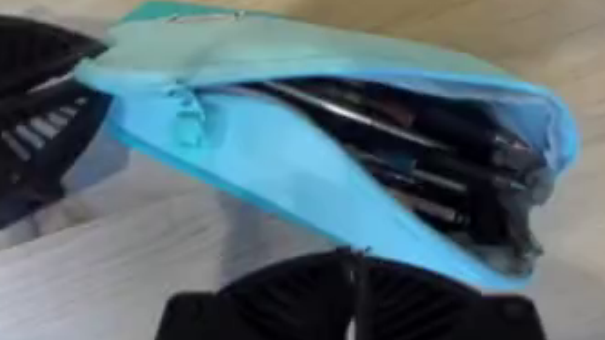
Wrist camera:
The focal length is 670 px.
Measured from the camera, the pens near (x=427, y=157) is 13 inches away.
Relative to the camera, the surface at (x=357, y=126) sits at a depth of 13 inches.
Relative to the camera, the surface at (x=498, y=93) sits at a depth of 10 inches.
The surface at (x=153, y=137) and the surface at (x=260, y=306) differ in depth, and the closer of them is the surface at (x=260, y=306).
